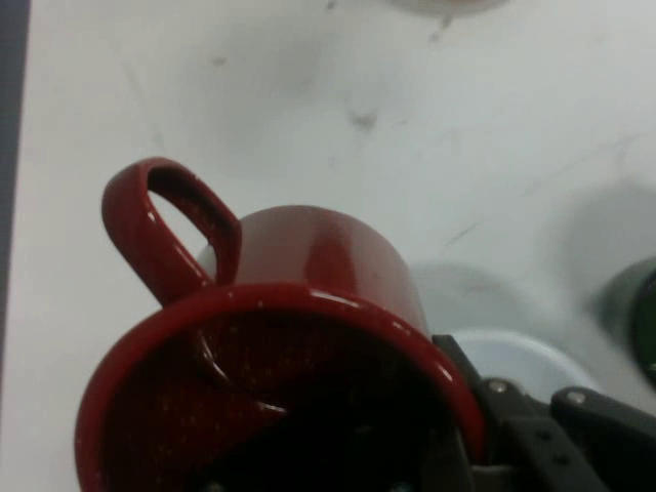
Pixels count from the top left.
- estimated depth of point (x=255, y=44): 438 millimeters
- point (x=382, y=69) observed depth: 429 millimeters
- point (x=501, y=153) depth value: 411 millimeters
